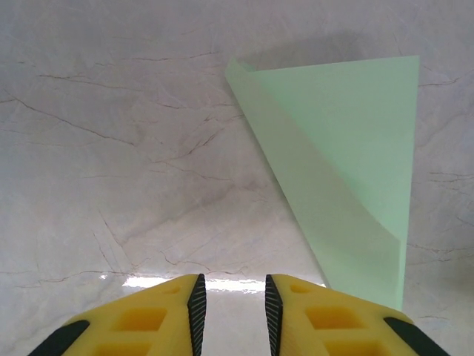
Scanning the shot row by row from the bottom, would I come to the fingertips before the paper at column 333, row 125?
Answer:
yes
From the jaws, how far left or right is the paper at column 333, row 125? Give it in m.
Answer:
right 0.052 m
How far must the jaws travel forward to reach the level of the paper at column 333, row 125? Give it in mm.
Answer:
roughly 81 mm
